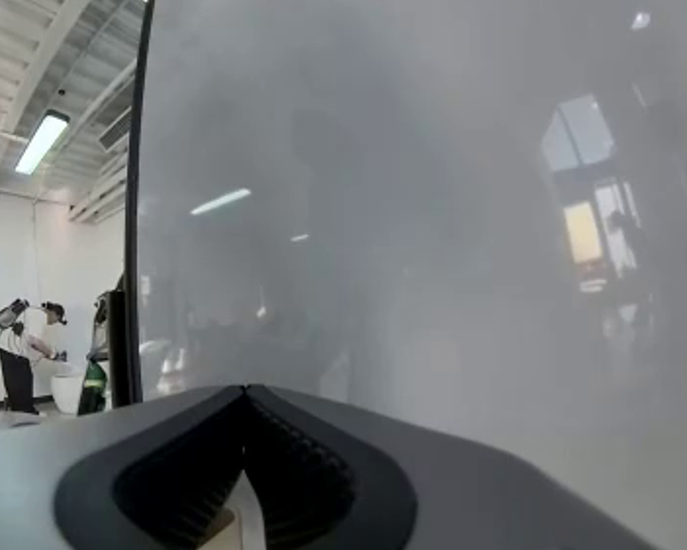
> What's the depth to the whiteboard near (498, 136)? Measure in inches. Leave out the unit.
5.3
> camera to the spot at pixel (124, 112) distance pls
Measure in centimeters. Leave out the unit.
167.9
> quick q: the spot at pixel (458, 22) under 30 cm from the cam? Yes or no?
yes
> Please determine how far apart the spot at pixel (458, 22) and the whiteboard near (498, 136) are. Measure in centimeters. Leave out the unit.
7.2
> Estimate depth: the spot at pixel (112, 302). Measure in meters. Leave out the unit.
0.221
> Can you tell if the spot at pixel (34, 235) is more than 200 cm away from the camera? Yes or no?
yes
